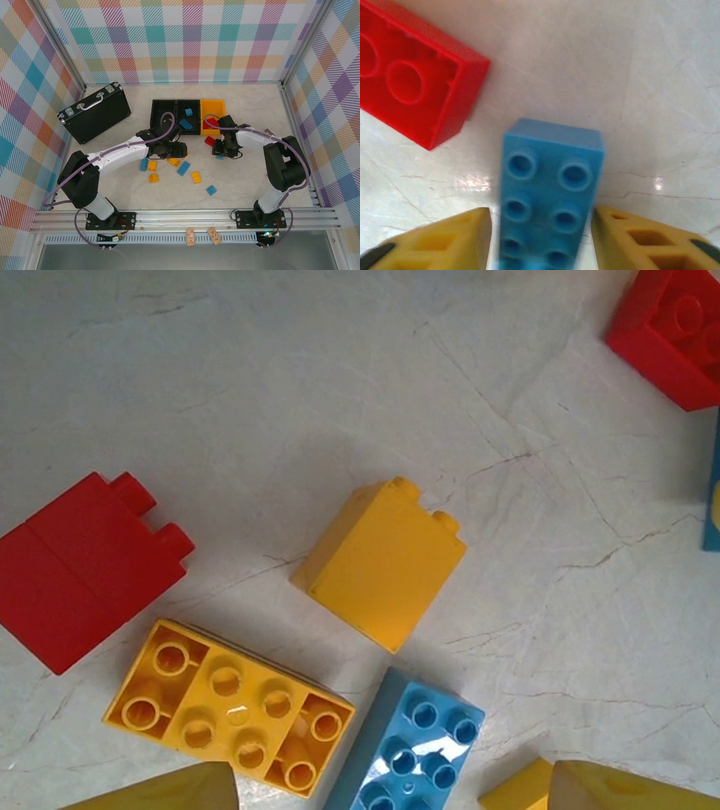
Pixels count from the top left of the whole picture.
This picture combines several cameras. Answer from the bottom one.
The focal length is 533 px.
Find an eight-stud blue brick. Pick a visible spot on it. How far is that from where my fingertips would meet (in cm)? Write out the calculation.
Where the fingertips would meet: pixel (392, 790), depth ≈ 9.3 cm
Eight-stud blue brick: pixel (399, 775), depth ≈ 16.4 cm
Forward = object depth - fingertip depth = 16.4 - 9.3 = 7.1 cm
Right of the fingertips ≈ 0.3 cm
Down from the fingertips ≈ 2.2 cm
Total distance = √(forward² + right² + down²) = √(7.1² + 0.3² + 2.2²) = 7.4 cm
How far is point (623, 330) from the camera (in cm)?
18.8
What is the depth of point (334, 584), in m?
0.143
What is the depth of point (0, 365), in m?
0.139
